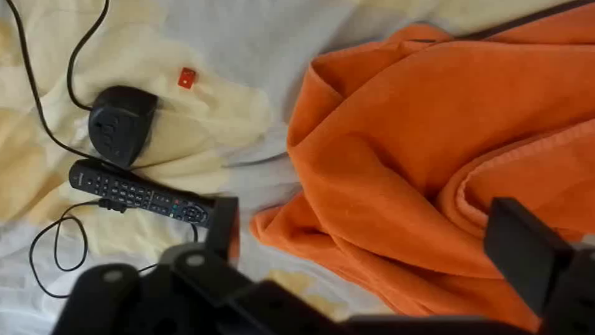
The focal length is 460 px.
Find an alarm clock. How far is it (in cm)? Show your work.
Location: (122, 124)
Edge pixels: (89, 116), (150, 134)
Size in pixels = sqrt((150 - 89)^2 + (134 - 116)^2) = 64 px
Real size ≈ 7.1 cm
Depth = focal length * real size / size in pixels = 460 * 7.1 / 64 = 51.0 cm
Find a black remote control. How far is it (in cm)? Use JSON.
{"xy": [141, 195], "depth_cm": 59.6}
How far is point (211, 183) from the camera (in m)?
0.582
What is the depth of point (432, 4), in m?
0.433
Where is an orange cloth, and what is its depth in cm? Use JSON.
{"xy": [401, 144], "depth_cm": 47.1}
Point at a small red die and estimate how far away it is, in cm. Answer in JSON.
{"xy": [186, 77], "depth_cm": 49.8}
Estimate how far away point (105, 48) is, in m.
0.503
